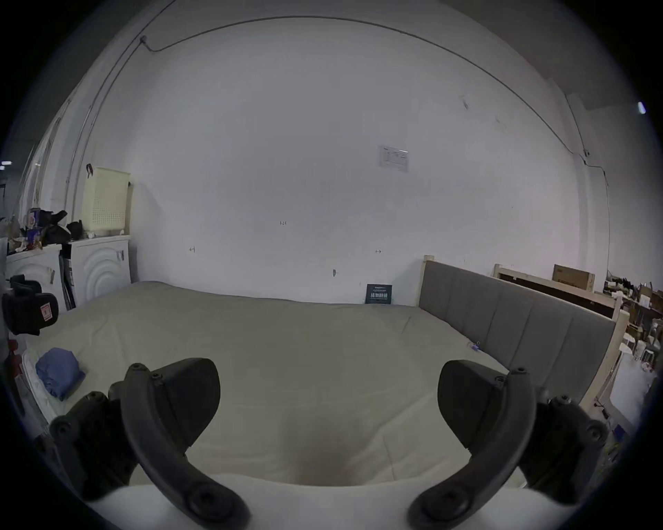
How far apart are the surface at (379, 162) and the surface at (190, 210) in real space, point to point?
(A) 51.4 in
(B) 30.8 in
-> (A)
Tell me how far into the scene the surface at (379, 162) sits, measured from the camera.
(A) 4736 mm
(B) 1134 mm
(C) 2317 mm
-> (B)
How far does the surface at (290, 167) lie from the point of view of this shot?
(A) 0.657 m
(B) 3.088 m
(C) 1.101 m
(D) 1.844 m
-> (C)
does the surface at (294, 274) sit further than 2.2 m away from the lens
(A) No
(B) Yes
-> (A)
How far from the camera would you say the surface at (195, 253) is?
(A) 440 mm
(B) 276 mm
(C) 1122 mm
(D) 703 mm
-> (C)
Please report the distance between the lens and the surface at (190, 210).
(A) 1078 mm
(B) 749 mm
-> (A)
